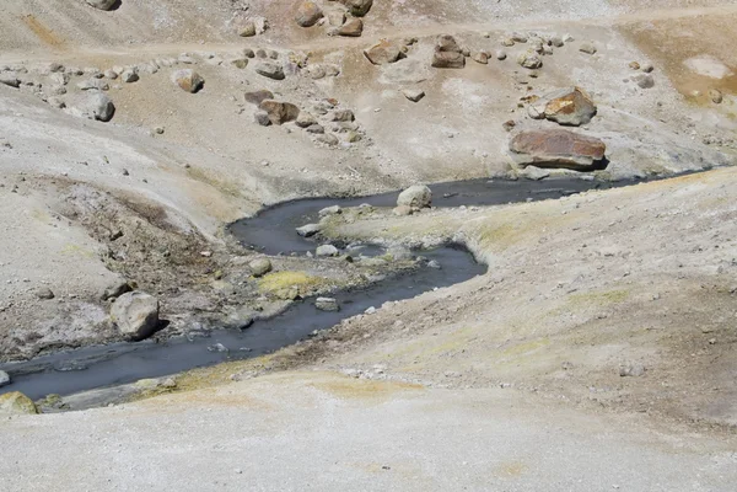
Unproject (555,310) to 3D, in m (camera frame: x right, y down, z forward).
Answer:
(6.70, 2.31, 32.41)

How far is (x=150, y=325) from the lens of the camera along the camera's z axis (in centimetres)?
3666

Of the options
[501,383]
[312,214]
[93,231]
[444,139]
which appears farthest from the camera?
[444,139]

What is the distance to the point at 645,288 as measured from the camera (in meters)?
31.6

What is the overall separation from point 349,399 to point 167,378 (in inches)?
345

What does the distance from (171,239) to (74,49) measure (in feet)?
92.8

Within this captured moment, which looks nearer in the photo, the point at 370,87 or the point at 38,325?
the point at 38,325

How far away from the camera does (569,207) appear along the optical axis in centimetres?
4625

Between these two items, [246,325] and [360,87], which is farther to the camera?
[360,87]

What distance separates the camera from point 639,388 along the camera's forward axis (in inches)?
1025

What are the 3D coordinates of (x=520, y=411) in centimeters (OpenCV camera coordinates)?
(418, 455, 2495)

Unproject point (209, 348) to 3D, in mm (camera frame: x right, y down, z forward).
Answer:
(-6317, 4073, 36000)

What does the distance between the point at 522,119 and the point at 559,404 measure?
156ft

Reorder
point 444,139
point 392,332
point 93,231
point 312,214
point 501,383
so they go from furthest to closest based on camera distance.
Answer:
point 444,139, point 312,214, point 93,231, point 392,332, point 501,383

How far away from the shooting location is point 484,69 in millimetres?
74875

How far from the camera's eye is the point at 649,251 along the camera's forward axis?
3619 cm

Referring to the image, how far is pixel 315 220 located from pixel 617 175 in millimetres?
23794

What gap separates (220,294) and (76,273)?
249 inches

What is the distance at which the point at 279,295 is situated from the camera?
4109 cm

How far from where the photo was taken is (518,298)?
3544cm

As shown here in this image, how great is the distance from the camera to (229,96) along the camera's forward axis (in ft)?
219

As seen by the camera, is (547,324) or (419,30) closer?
(547,324)

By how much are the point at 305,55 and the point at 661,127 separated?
29319 millimetres
